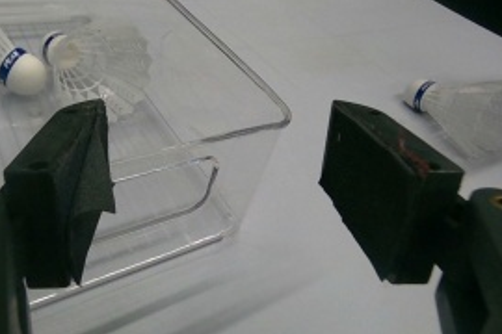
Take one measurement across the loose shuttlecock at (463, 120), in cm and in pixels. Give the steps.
Actual span ~ 5.5 cm
Edge pixels: (463, 82), (463, 153)
Span in the image = 153 - 82 = 71 px
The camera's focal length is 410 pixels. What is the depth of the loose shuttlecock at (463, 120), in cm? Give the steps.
Depth = focal length * actual span / span in the image = 410 * 5.5 / 71 = 31.8 cm
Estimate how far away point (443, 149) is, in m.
0.318
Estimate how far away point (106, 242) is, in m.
0.161
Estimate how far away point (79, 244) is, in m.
0.086
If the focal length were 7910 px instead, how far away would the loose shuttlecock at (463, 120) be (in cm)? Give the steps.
Depth = focal length * actual span / span in the image = 7910 * 5.5 / 71 = 612.7 cm
